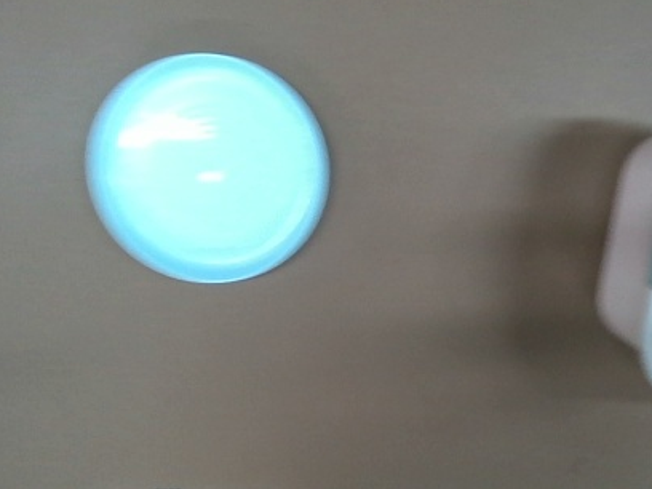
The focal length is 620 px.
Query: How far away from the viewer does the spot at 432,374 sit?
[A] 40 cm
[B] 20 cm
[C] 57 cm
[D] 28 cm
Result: C
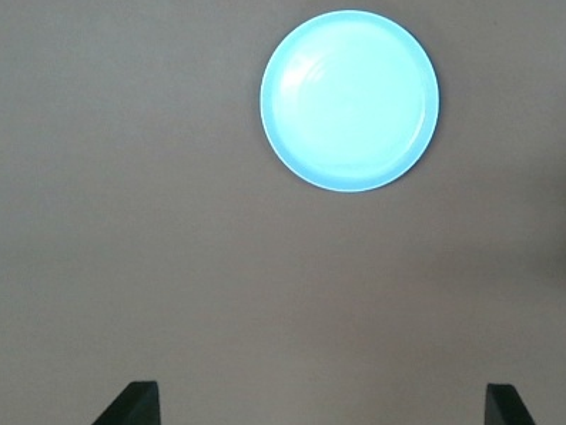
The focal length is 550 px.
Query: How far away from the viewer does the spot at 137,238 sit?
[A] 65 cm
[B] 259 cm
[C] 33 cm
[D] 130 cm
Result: A
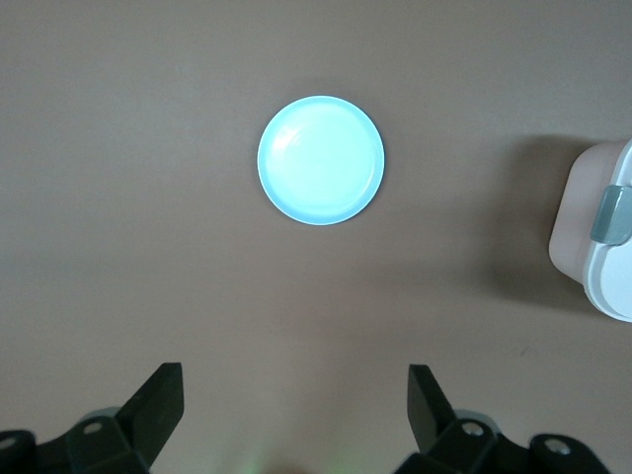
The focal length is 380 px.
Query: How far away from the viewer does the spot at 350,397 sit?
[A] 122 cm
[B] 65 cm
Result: B
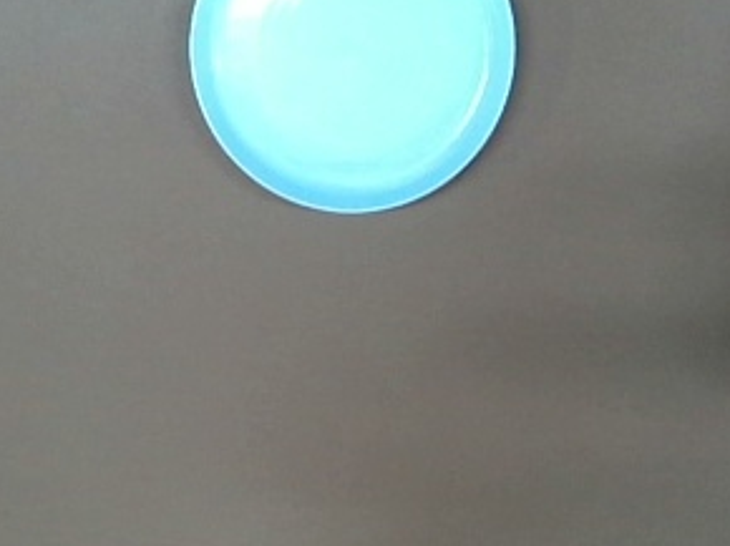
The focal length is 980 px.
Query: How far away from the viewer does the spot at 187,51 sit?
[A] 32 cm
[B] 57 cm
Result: B
